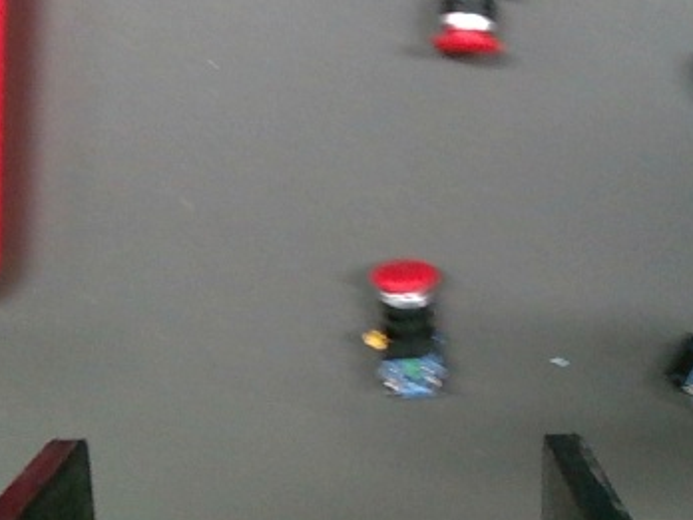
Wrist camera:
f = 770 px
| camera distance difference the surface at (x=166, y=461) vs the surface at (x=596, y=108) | 7.8cm. |
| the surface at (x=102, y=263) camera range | 49.1cm. |
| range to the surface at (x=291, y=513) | 53.3cm. |
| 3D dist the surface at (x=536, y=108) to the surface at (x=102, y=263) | 28.5cm. |
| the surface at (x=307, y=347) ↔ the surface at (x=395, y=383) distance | 6.2cm. |
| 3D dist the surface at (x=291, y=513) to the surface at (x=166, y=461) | 9.1cm. |
